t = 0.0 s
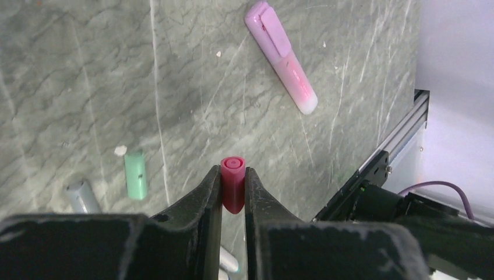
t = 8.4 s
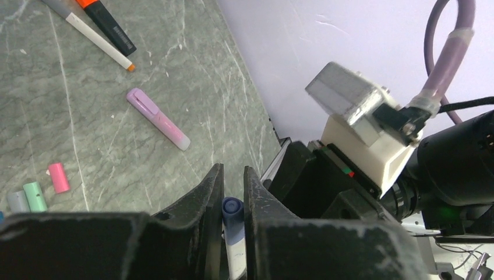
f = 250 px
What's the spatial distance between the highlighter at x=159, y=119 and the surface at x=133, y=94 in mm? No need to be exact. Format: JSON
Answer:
{"answer_mm": 47}
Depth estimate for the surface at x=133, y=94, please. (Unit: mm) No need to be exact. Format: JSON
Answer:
{"answer_mm": 342}
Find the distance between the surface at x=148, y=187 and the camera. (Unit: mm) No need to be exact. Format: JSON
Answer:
{"answer_mm": 346}
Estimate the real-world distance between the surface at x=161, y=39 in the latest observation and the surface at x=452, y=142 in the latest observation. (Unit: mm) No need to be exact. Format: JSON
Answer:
{"answer_mm": 422}
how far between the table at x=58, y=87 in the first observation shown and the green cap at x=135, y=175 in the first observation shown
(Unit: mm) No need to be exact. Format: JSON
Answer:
{"answer_mm": 65}
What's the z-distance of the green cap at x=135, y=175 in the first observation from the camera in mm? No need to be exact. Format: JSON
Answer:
{"answer_mm": 162}
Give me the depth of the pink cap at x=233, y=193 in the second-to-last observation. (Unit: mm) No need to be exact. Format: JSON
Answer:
{"answer_mm": 125}
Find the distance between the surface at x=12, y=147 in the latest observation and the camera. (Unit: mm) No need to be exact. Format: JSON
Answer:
{"answer_mm": 240}
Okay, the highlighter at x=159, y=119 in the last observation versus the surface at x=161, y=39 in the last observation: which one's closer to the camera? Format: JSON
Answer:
{"answer": "highlighter at x=159, y=119 in the last observation"}
